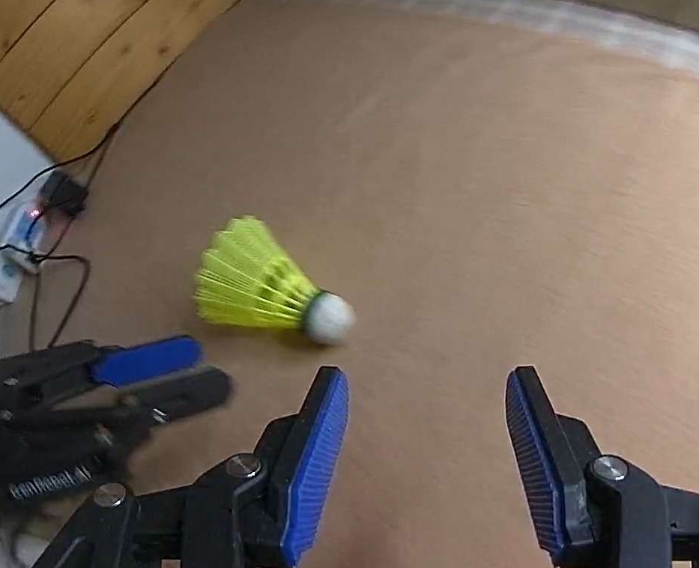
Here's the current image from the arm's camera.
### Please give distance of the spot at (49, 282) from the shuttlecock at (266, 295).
33.6 cm

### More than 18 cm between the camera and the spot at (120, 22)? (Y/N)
Y

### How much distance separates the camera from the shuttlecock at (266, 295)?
23.3 cm

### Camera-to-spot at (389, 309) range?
22.9 cm

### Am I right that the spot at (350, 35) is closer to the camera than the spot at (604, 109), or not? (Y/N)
N

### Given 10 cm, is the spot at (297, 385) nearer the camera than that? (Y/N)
N

